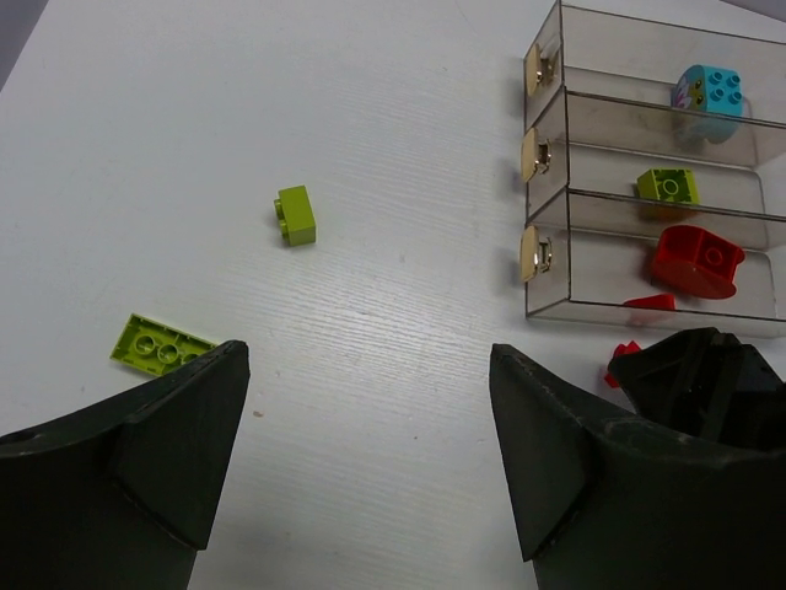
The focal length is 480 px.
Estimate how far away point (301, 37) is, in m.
0.400
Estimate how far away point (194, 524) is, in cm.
10.9
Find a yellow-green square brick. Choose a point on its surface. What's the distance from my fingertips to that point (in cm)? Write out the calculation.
Where the fingertips would meet: pixel (366, 354), depth ≈ 14.9 cm
Yellow-green square brick: pixel (292, 208), depth ≈ 33.2 cm
Forward = object depth − fingertip depth = 33.2 − 14.9 = 18.3 cm
Right of the fingertips ≈ -5.7 cm
Down from the fingertips ≈ -7.9 cm
Total distance = √(forward² + right² + down²) = √(18.3² + (-5.7)² + (-7.9)²) = 20.7 cm
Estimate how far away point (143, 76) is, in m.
0.373
